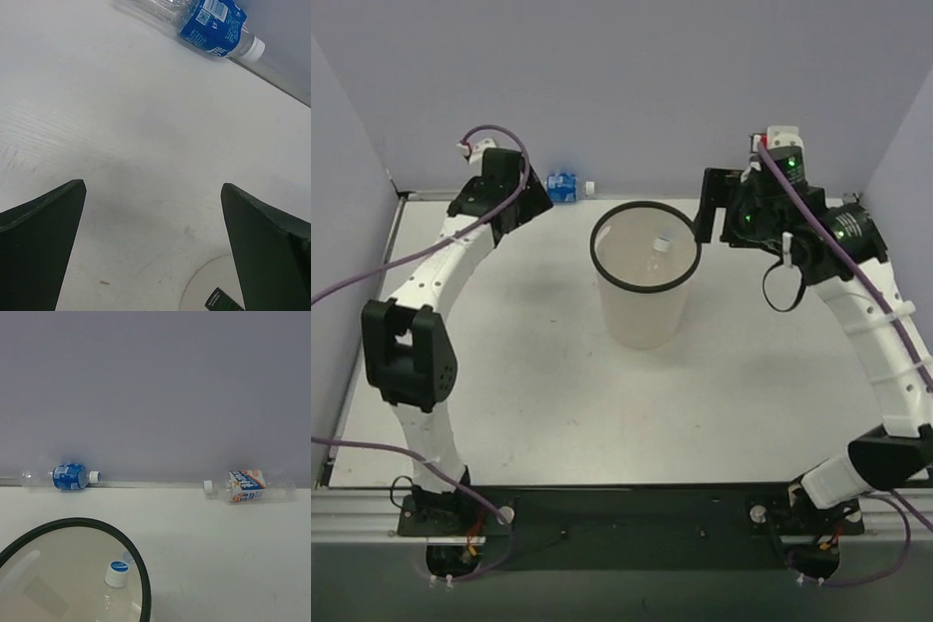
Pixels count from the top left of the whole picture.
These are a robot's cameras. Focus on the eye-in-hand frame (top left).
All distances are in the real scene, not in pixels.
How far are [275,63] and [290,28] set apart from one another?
7.4 cm

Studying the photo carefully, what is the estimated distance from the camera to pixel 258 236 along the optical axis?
9.4 cm

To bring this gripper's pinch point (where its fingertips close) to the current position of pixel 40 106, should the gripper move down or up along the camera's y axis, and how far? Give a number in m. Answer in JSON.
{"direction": "up", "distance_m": 0.077}

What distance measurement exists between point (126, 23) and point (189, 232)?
296mm

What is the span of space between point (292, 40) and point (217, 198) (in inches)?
9.42

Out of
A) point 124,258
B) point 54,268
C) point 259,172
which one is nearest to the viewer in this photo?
point 54,268

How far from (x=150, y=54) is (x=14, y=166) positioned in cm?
22.2

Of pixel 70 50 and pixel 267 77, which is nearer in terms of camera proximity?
pixel 70 50

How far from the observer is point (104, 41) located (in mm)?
326

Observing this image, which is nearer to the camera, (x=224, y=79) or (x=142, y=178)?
(x=142, y=178)

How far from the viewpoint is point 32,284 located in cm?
9.3

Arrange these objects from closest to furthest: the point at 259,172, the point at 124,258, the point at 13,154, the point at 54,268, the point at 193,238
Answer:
the point at 54,268 < the point at 13,154 < the point at 124,258 < the point at 193,238 < the point at 259,172

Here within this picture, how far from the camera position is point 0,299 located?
3.01 inches

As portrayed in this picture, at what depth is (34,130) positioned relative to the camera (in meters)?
0.30

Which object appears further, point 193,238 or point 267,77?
point 267,77

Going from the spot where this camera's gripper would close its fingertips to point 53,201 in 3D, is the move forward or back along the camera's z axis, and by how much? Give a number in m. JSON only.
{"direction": "back", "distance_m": 0.040}

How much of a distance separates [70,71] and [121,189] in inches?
6.30

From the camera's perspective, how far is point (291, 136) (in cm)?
41.3

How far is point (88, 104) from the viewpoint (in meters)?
0.32

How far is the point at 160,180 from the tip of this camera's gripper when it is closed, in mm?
197

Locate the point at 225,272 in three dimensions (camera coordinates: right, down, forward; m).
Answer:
(0.104, 0.173, 0.372)

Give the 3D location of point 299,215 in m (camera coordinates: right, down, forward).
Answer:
(0.239, 0.100, 0.415)

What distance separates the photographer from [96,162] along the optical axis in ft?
1.05

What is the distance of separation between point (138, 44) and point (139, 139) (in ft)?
0.41

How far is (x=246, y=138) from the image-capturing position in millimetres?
387

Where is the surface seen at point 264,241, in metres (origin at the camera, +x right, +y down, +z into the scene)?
(0.038, 0.030, 0.089)

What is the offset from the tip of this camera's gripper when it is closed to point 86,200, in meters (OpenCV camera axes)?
(-0.084, 0.037, 0.167)
